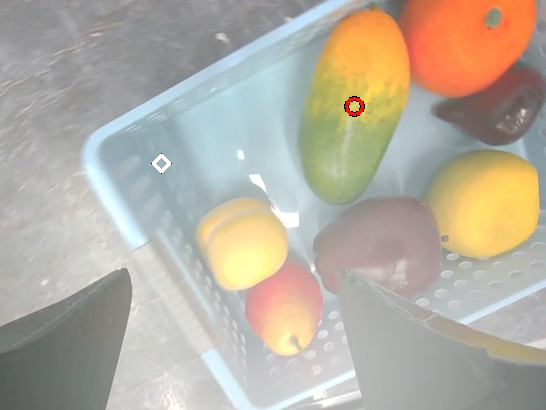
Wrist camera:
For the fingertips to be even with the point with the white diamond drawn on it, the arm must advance 13.4 cm.
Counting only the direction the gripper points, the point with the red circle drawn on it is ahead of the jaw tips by 11.3 cm.
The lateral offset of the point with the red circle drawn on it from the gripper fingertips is 7.0 cm to the right.
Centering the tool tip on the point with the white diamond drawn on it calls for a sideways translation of 5.5 cm to the left.
